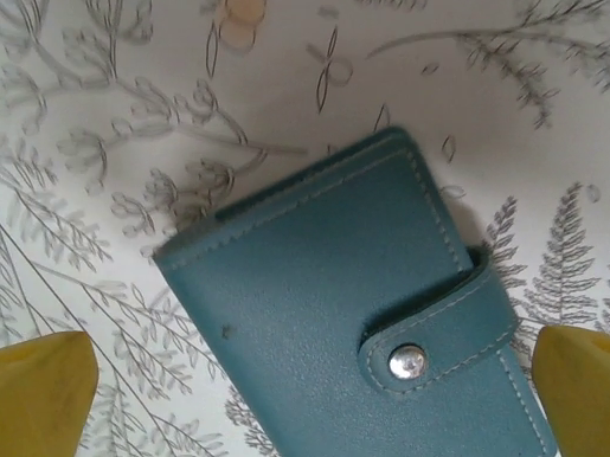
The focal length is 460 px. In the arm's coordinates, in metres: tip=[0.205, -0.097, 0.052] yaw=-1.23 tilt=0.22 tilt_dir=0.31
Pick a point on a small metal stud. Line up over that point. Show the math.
Small metal stud: at (408, 364)
Spot straight below the gripper: (312, 297)
Gap right in the picture ≈ 0.024 m
Gap up in the picture ≈ -0.017 m
Picture right, in the arm's axes = (cos(yaw), sin(yaw)) = (cos(-1.23), sin(-1.23)) = (0.334, -0.942)
Picture up, in the arm's axes = (-sin(yaw), cos(yaw)) = (0.942, 0.334)
Move = gap right · picture right + gap up · picture up = 0.024 · (0.334, -0.942) + (-0.017) · (0.942, 0.334) = (-0.008, -0.028) m
New position = tip + move = (0.205, -0.097) + (-0.008, -0.028) = (0.197, -0.125) m
Distance to move = √((-0.008)² + (-0.028)²) = 0.029 m
Already lined up (within 0.02 m)? 0.029 ≥ 0.02, so no
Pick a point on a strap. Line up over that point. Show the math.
Strap: at (464, 327)
Spot straight below the gripper: (312, 297)
Gap right in the picture ≈ 0.037 m
Gap up in the picture ≈ -0.008 m
Picture right, in the arm's axes = (cos(yaw), sin(yaw)) = (cos(-1.23), sin(-1.23)) = (0.334, -0.942)
Picture up, in the arm's axes = (-sin(yaw), cos(yaw)) = (0.942, 0.334)
Move = gap right · picture right + gap up · picture up = 0.037 · (0.334, -0.942) + (-0.008) · (0.942, 0.334) = (0.005, -0.038) m
New position = tip + move = (0.205, -0.097) + (0.005, -0.038) = (0.210, -0.135) m
Distance to move = √(0.005² + (-0.038)²) = 0.038 m
Already lined up (within 0.02 m)? 0.038 ≥ 0.02, so no
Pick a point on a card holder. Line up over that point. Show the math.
Card holder: at (333, 289)
Spot straight below the gripper: (312, 297)
Gap right in the picture ≈ 0.005 m
Gap up in the picture ≈ 0.002 m
Picture right, in the arm's axes = (cos(yaw), sin(yaw)) = (cos(-1.23), sin(-1.23)) = (0.334, -0.942)
Picture up, in the arm's axes = (-sin(yaw), cos(yaw)) = (0.942, 0.334)
Move = gap right · picture right + gap up · picture up = 0.005 · (0.334, -0.942) + 0.002 · (0.942, 0.334) = (0.004, -0.004) m
New position = tip + move = (0.205, -0.097) + (0.004, -0.004) = (0.209, -0.101) m
Distance to move = √(0.004² + (-0.004)²) = 0.006 m
Already lined up (within 0.02 m)? 0.006 < 0.02, so yes
